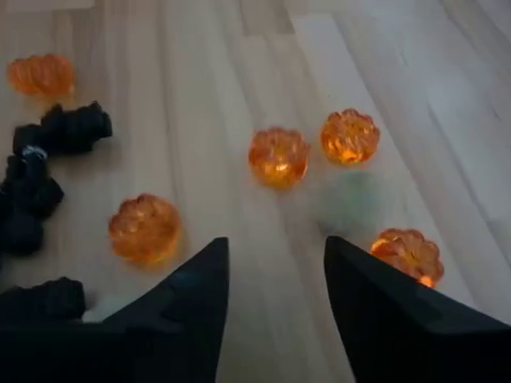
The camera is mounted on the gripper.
* **lateral correction for the orange pumpkin at column 39, row 73:** left: 4 inches
* **TCP to the orange pumpkin at column 39, row 73 along tool axis:** 2 inches
* **the orange pumpkin at column 39, row 73 above/below tool axis (wrist cam):** up: 2 inches
